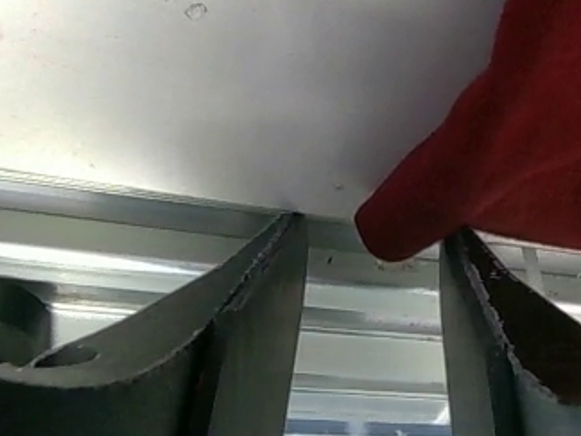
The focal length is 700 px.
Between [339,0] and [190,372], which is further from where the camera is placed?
[339,0]

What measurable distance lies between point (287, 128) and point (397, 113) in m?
0.02

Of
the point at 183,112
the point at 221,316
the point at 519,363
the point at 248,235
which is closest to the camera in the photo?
the point at 519,363

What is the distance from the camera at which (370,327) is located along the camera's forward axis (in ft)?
0.56

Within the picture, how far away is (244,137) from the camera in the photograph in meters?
0.13

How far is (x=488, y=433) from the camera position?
68mm

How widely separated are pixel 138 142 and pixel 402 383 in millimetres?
103

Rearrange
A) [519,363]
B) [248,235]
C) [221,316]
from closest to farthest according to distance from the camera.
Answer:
[519,363] → [221,316] → [248,235]

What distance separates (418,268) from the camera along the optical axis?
0.16 meters

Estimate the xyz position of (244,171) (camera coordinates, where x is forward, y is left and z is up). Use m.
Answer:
(0.132, 0.008, 0.009)

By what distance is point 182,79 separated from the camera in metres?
0.12

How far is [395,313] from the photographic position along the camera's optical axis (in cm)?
16.6

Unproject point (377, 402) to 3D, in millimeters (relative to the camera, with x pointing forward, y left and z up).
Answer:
(198, -24, -51)

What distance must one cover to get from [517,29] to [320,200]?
0.05 metres

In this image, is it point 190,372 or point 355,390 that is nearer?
point 190,372

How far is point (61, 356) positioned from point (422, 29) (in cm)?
6.9

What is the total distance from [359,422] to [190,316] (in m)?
0.13

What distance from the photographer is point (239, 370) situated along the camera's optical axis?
9.6cm

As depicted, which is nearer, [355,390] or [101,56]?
[101,56]

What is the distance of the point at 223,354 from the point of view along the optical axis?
3.42 inches

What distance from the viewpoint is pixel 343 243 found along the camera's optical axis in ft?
0.50

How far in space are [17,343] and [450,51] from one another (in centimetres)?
11.0

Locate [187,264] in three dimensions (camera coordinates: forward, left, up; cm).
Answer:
(15.0, 2.1, -0.9)
